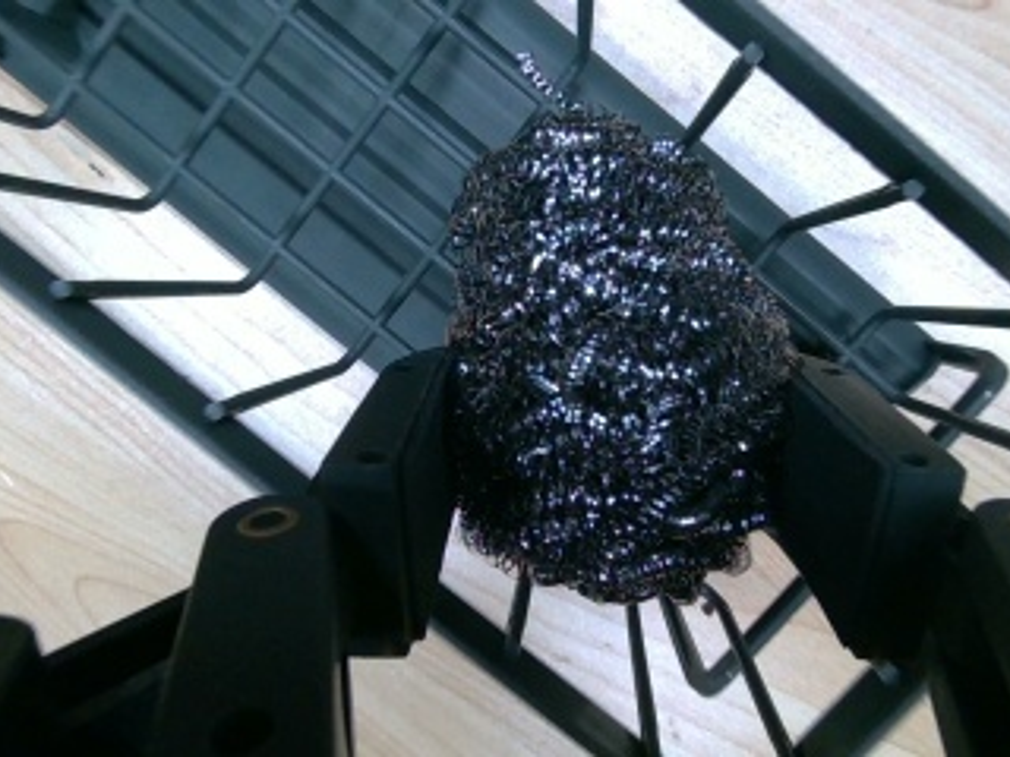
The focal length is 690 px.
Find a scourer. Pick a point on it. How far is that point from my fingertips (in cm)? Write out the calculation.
Where the fingertips would meet: pixel (608, 418), depth ≈ 11.2 cm
Scourer: pixel (623, 345), depth ≈ 7.6 cm
Forward = object depth − fingertip depth = 7.6 − 11.2 = -3.6 cm
Right of the fingertips ≈ -0.1 cm
Down from the fingertips ≈ -1.0 cm
Total distance = √(forward² + right² + down²) = √((-3.6)² + (-0.1)² + (-1.0)²) = 3.7 cm
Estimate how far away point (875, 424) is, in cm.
7.8
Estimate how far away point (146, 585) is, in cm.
20.8
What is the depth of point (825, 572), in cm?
8.2
